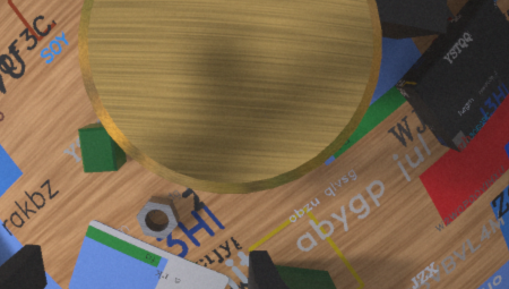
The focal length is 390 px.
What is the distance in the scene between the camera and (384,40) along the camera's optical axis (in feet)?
0.645

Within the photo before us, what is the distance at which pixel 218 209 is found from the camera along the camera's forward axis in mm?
207

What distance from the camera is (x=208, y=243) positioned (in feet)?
0.690

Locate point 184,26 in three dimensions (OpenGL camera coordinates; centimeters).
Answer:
(-1.5, 2.6, -8.3)

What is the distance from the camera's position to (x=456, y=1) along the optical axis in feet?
0.642

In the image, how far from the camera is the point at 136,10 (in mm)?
81

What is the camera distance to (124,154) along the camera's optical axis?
0.192 metres

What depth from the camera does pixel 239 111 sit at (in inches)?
3.44

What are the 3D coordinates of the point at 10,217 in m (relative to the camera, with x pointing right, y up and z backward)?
(-0.144, -0.044, -0.198)

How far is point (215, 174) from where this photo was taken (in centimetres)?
9.0
